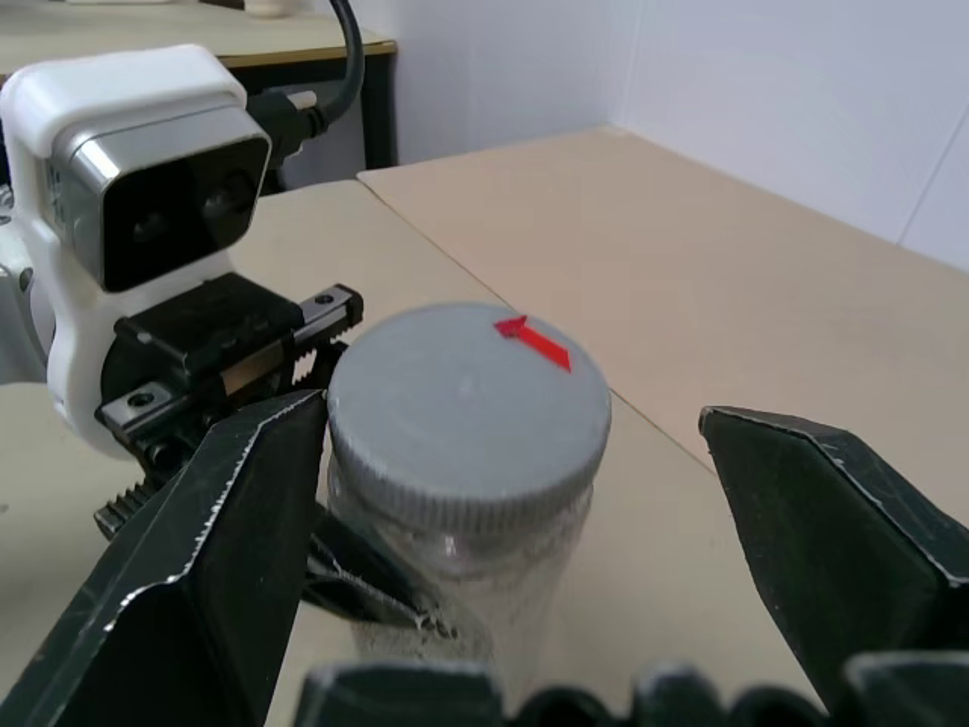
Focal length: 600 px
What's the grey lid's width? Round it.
0.05m
